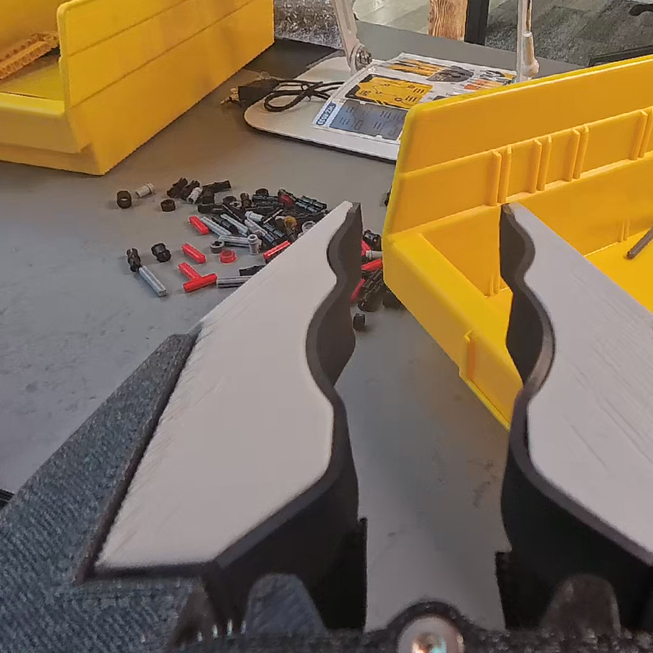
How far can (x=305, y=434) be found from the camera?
0.080m

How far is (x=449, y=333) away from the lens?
21.5 cm

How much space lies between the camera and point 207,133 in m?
0.429

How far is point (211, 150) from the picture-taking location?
0.409 metres

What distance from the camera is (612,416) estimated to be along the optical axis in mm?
75

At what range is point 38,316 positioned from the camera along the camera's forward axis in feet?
0.981

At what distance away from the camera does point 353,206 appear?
13.4cm

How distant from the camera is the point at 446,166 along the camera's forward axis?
229 millimetres
